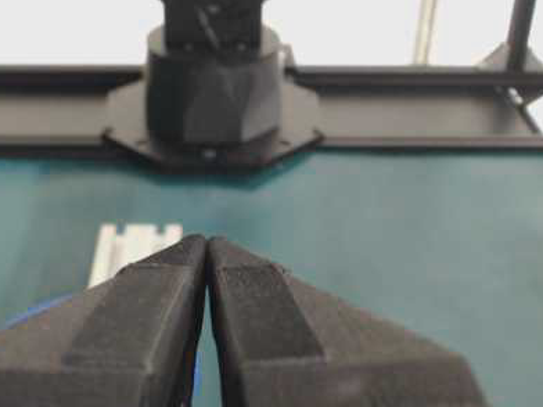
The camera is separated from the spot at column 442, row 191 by 80.5 centimeters.
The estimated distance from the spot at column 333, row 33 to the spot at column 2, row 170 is 53.7 centimeters.
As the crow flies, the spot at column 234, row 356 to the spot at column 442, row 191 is 72.0 centimeters.
